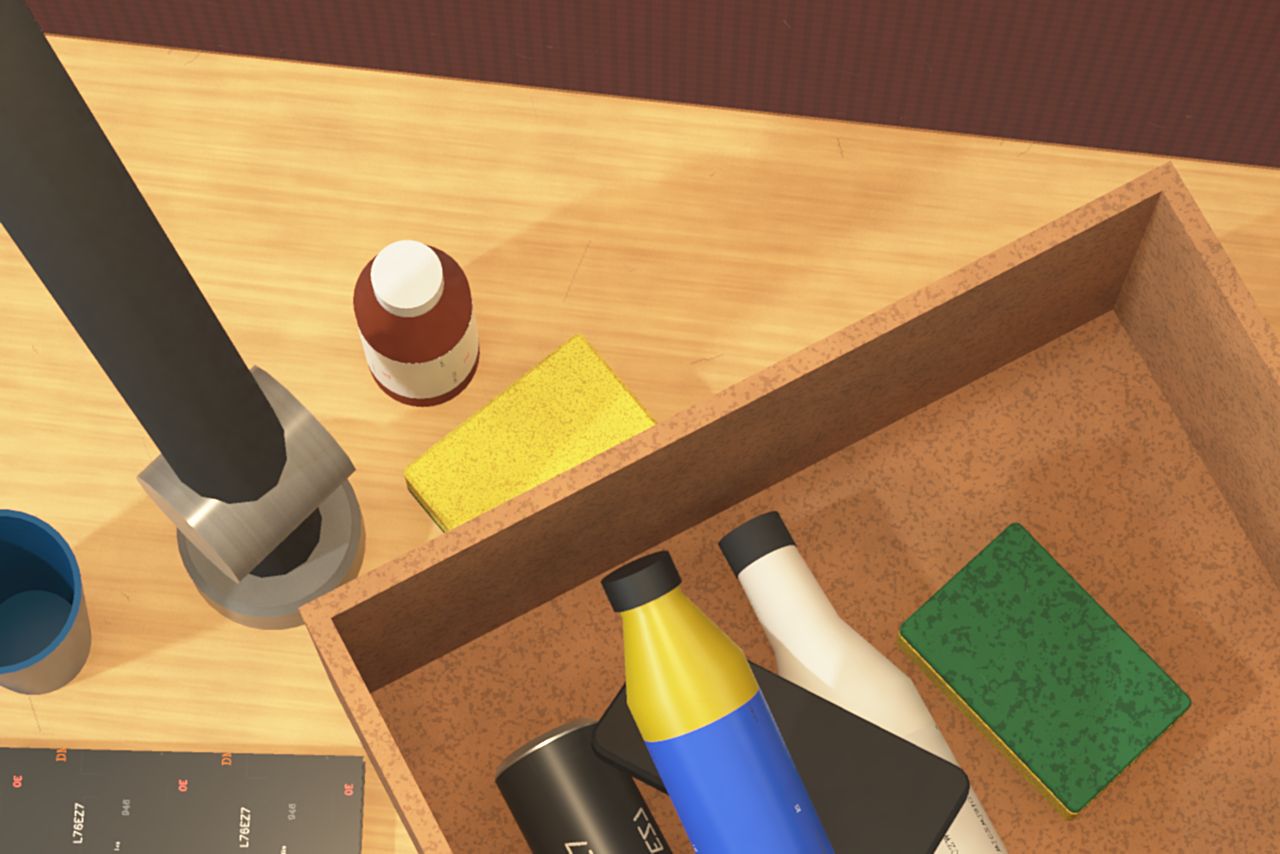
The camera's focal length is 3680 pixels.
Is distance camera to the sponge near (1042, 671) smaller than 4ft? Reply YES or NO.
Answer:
NO.
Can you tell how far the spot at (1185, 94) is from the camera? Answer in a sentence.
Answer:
The distance between the lens and the spot at (1185, 94) is 6.9ft.
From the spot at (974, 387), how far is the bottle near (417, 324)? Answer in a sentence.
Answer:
As the crow flies, the spot at (974, 387) to the bottle near (417, 324) is 0.9ft.
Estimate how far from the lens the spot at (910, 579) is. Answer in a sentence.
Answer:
The range from the camera to the spot at (910, 579) is 5.4ft.
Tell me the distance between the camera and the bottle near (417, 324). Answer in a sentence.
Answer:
From the viewpoint of this photo, the bottle near (417, 324) is 5.1ft away.
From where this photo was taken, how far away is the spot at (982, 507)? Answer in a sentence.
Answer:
The camera is separated from the spot at (982, 507) by 5.4ft.
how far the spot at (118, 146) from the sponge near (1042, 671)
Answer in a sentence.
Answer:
The vector from the spot at (118, 146) to the sponge near (1042, 671) has a length of 1.6ft.
